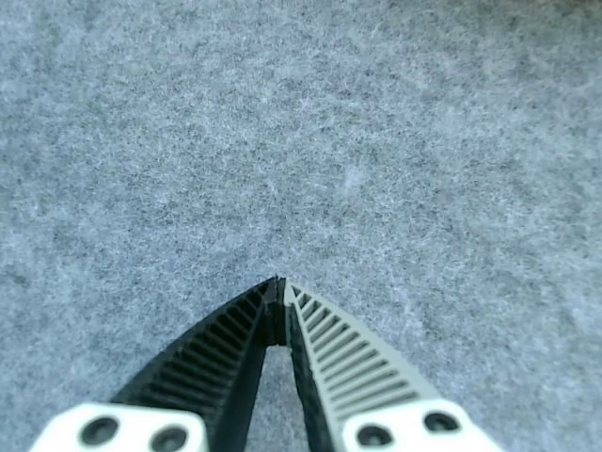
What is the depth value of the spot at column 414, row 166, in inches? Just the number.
5.1
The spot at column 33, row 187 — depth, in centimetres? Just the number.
13.4
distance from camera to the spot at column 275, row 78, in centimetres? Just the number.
13.3
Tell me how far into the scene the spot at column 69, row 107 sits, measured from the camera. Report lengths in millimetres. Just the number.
135
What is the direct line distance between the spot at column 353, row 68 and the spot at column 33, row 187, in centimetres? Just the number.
10.7
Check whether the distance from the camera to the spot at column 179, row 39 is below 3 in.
No.
